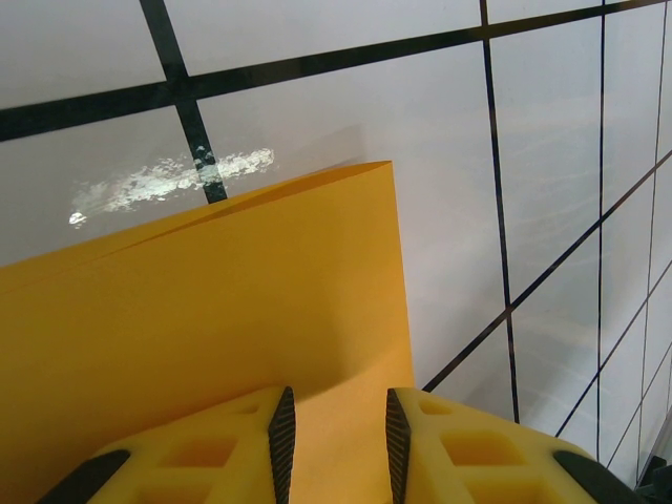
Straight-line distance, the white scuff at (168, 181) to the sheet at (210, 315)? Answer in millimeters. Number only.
25
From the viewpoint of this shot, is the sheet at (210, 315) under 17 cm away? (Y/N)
Y
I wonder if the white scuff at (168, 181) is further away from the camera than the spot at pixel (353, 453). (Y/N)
N
